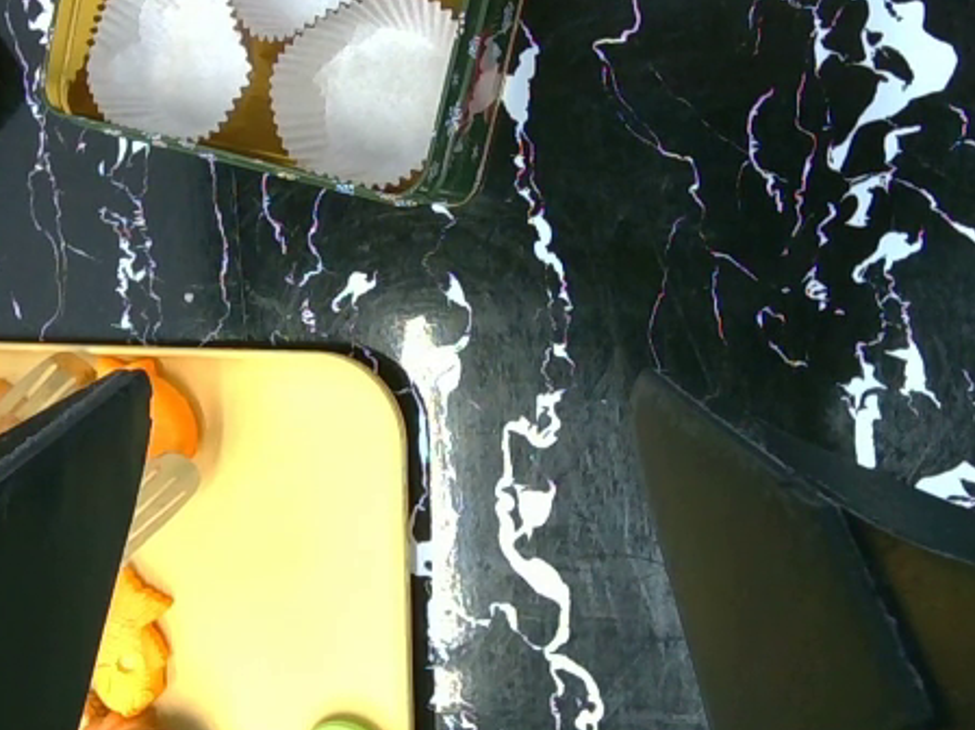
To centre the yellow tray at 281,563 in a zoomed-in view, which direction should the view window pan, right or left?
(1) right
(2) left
2
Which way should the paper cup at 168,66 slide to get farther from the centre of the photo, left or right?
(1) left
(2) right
1
